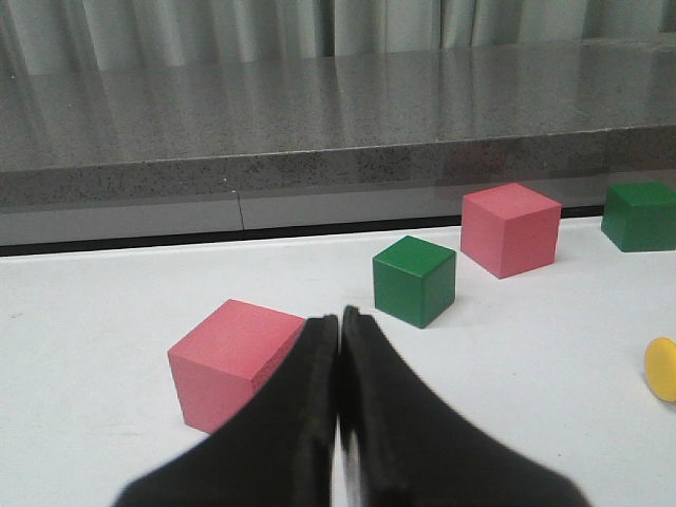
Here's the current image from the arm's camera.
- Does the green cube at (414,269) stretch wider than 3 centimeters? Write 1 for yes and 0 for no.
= 1
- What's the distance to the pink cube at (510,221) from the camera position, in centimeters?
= 43.0
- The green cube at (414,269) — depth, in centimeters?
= 38.4
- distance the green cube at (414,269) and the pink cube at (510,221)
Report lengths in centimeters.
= 10.4
